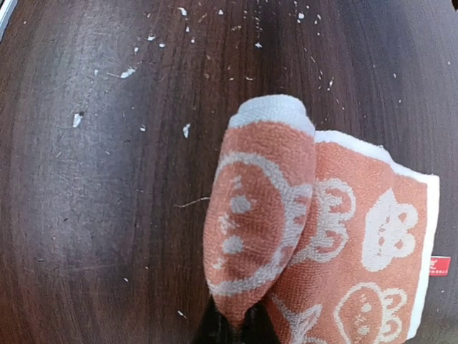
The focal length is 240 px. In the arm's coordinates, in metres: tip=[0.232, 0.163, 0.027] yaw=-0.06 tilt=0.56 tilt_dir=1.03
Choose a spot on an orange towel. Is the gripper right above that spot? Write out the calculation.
Orange towel: pixel (320, 226)
Spot straight below the gripper: (225, 284)
Gap right in the image: about 0.041 m
Gap up in the image: about 0.030 m
Image right, in the arm's axes = (cos(yaw), sin(yaw)) = (cos(-0.06), sin(-0.06)) = (0.998, -0.060)
Image up, in the arm's axes = (-sin(yaw), cos(yaw)) = (0.060, 0.998)
Move = gap right * image right + gap up * image up = 0.041 * (0.998, -0.060) + 0.030 * (0.060, 0.998) = (0.043, 0.027) m
Target = tip + move = (0.232, 0.163) + (0.043, 0.027) = (0.275, 0.190) m
Distance to move = sqrt(0.043^2 + 0.027^2) = 0.051 m
Lined up (within 0.02 m)? 0.051 >= 0.02, so no
